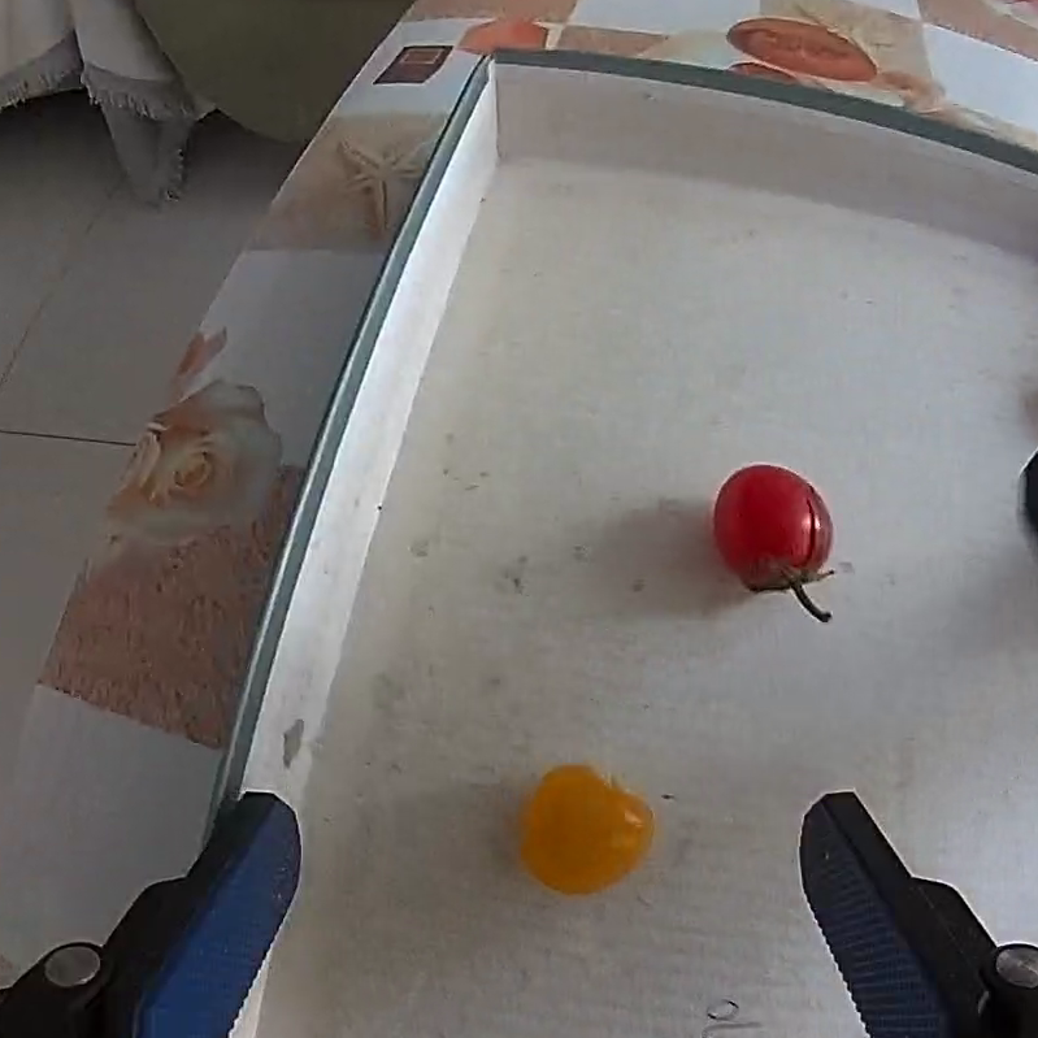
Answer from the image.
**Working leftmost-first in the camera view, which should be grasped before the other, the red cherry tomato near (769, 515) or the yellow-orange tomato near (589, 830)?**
The yellow-orange tomato

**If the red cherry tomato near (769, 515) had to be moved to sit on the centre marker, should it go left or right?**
Left

